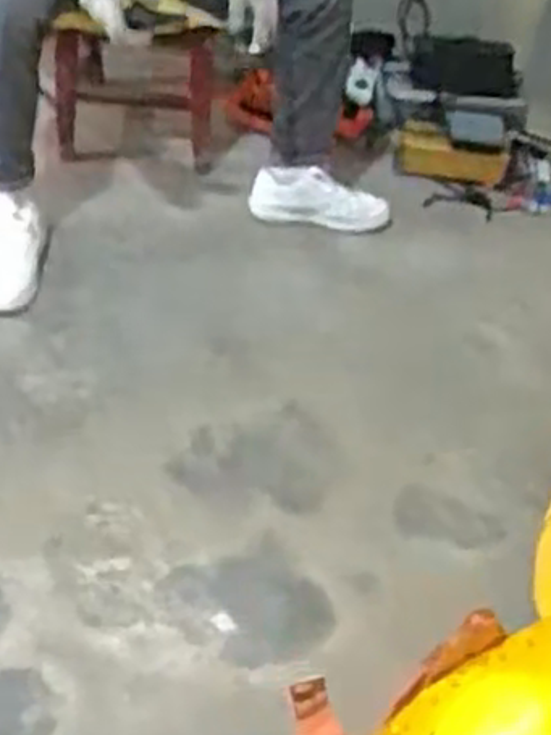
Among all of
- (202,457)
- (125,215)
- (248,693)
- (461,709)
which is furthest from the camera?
(125,215)

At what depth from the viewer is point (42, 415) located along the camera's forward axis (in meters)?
1.706

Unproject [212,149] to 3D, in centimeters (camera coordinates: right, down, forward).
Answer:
(-12.6, -43.8, 228.9)

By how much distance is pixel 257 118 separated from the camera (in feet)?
7.462

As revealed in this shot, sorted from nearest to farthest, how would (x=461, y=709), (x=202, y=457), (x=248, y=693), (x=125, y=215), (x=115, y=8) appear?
(x=461, y=709), (x=248, y=693), (x=202, y=457), (x=115, y=8), (x=125, y=215)

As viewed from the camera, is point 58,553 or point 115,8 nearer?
point 58,553

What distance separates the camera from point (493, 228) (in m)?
2.116

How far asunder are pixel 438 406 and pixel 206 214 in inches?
21.79

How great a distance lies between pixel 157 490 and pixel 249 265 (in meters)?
0.531

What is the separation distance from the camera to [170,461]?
1625 mm

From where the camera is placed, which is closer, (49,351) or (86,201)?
(49,351)

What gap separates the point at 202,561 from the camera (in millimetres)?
1493

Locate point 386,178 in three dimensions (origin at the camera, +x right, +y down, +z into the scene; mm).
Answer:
(209, -356, 2144)

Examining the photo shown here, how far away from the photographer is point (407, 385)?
6.057 ft

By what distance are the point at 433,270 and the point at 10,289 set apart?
73.6cm

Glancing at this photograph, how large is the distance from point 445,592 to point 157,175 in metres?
1.011

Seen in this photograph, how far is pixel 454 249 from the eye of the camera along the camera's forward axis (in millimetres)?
2075

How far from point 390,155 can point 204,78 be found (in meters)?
0.398

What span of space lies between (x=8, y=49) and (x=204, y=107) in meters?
0.547

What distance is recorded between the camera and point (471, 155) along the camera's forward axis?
2.199 m

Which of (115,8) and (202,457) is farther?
(115,8)

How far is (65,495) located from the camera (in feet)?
5.131

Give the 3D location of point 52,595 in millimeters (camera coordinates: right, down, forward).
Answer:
(-282, 287, 1451)
